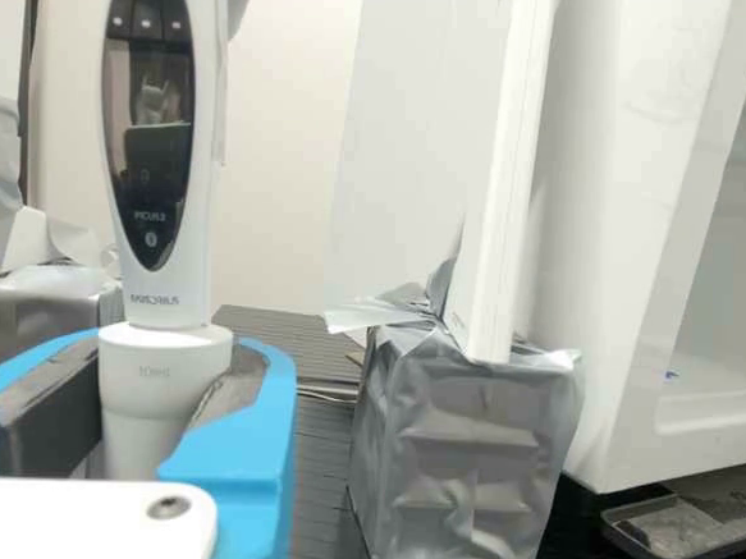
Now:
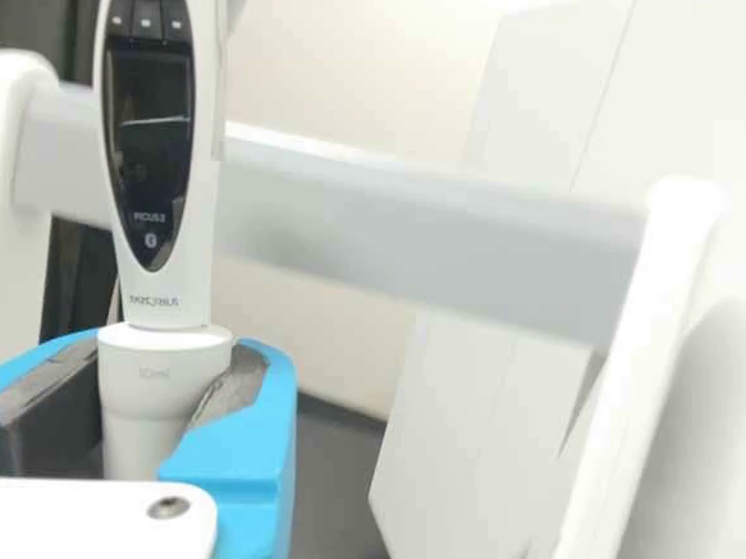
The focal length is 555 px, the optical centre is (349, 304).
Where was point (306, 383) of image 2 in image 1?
hidden
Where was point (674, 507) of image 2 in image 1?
[581, 58]
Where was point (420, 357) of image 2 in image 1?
[350, 160]
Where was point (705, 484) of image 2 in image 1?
[599, 22]
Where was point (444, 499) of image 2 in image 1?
[392, 238]
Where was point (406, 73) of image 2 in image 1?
[288, 17]
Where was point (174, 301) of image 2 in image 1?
moved
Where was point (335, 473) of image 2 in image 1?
[275, 332]
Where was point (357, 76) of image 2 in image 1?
[243, 22]
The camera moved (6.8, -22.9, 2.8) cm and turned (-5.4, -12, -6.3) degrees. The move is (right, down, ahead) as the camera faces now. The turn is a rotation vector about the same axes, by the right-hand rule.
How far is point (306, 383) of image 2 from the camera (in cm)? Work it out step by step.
Same point in image 1: hidden, so can't triangulate
Depth by eye ≈ 111.6 cm
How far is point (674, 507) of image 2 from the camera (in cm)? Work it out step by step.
Same point in image 1: (581, 58)
Lens distortion: small
Corrected for the turn = (581, 58) rotated by (5.4, 12, 6.3) degrees = (785, -6)
Parallax in y = -6 − 507 = -513 px
Pixels from centre = -6 − 304 = -310 px
Depth = (focal length × move down − pixels from centre × move ahead) / parallax = (555 × (-22.9) − (-310) × 2.8) / (-513) = (-12709.5 − (-868)) / (-513) = -11841.5 / (-513) = 23.1 cm
